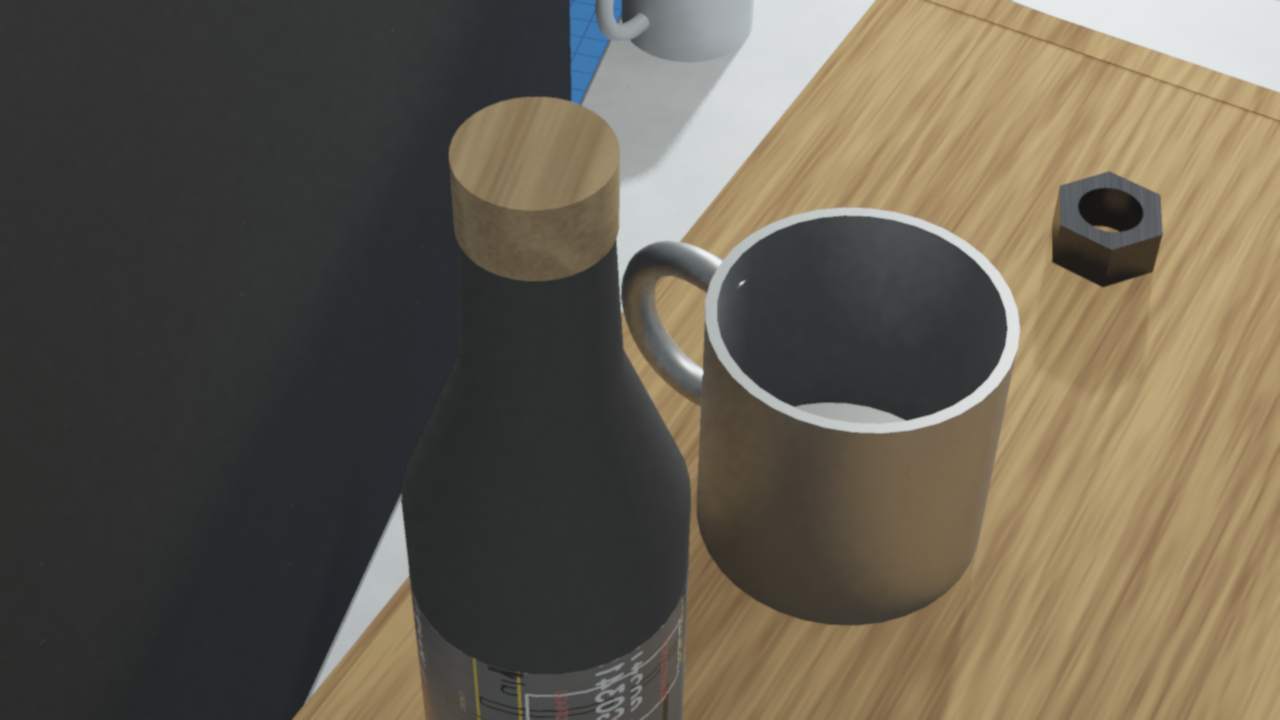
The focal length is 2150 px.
distance from the nut at (1111, 211) to the bottle at (545, 450)? I need it in cm. Answer in JSON.
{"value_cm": 34.1}

How far from the camera would you say the nut at (1111, 211) is? I need it in cm. Answer in JSON.
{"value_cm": 69.6}

Of point (676, 25) and the bottle at (545, 450), which is a longer way from the camera? Answer in JSON.
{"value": "point (676, 25)"}

In terms of distance to the camera, which is greater: the mug at (845, 356) or point (1233, 161)? Answer in JSON.
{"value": "point (1233, 161)"}

Find which of point (695, 19) and point (569, 172) lies farther from the camera. Answer in JSON.
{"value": "point (695, 19)"}

